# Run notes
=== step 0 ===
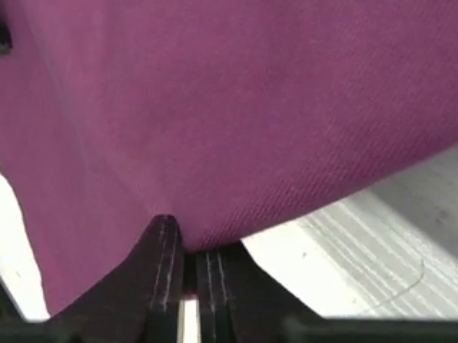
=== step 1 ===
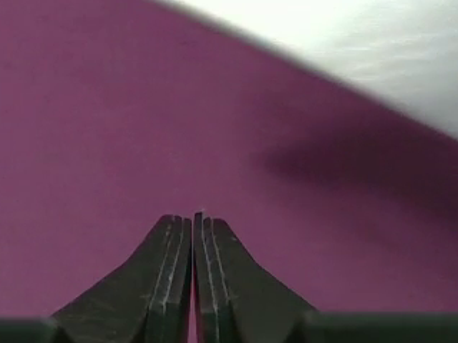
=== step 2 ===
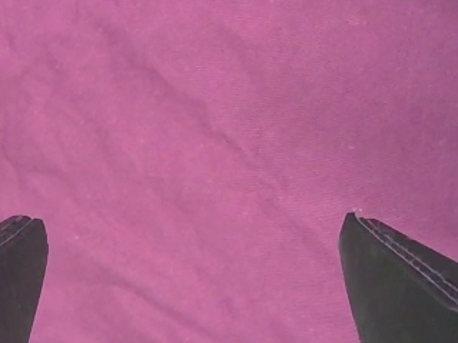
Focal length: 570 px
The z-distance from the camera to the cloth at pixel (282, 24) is 245 millimetres.
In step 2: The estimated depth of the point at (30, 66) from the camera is 315 millimetres.
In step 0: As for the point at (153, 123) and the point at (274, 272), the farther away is the point at (274, 272).
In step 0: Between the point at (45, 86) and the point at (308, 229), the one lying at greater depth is the point at (45, 86).
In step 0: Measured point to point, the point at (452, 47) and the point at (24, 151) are 273 millimetres apart.
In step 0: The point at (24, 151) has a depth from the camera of 331 millimetres.
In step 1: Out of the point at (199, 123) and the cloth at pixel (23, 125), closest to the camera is the point at (199, 123).
